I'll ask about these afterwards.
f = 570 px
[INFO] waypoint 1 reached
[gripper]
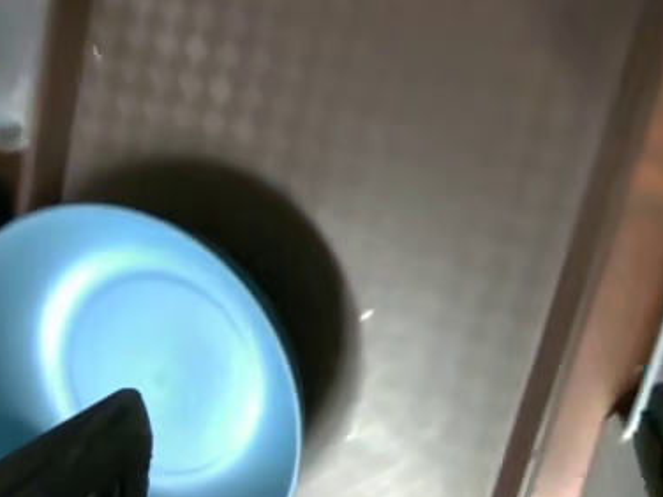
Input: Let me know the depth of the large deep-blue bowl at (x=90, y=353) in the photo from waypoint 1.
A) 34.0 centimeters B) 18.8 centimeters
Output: A)
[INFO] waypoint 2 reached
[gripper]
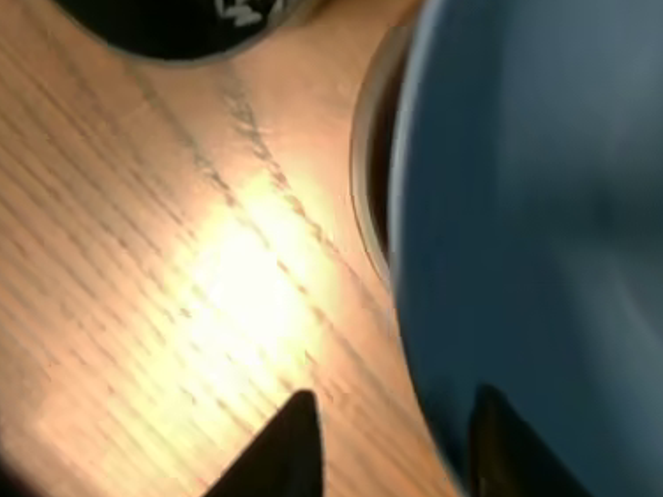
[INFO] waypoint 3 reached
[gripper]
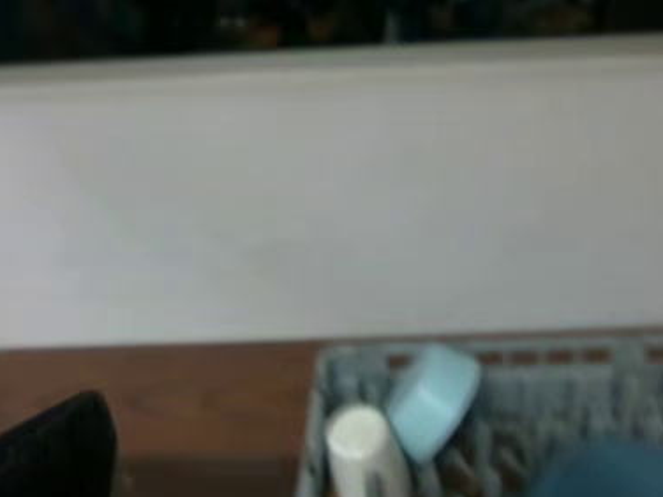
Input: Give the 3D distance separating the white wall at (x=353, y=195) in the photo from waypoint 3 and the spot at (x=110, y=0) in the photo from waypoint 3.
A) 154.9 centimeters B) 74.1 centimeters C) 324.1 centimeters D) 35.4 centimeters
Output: D)
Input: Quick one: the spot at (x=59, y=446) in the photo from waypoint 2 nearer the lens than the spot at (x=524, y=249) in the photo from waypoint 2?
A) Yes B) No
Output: B)
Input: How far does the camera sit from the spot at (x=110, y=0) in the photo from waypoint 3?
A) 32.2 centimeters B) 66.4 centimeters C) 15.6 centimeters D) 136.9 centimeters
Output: B)
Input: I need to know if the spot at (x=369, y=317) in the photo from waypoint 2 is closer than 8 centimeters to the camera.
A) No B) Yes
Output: A)
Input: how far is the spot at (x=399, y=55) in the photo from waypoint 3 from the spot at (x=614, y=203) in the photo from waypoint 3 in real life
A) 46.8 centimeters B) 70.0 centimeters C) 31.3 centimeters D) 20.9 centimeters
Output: C)
